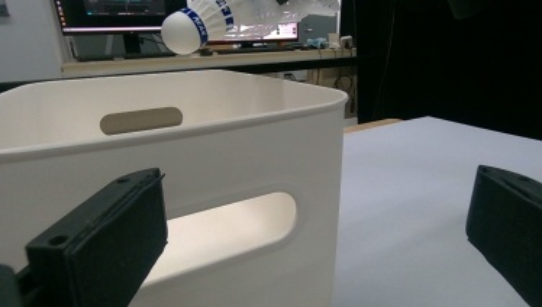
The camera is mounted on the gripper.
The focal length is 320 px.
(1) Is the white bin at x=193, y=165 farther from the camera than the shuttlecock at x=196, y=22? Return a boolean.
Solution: false
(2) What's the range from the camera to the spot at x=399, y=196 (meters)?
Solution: Roughly 0.365 m from the viewpoint.
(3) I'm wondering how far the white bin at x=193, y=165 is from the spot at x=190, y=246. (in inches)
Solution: It's about 7.3 in.
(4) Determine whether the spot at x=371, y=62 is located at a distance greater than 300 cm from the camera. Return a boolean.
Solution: false
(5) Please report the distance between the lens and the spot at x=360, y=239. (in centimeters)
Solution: 29.1 cm from the camera.
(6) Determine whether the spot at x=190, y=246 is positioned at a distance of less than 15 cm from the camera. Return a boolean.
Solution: false
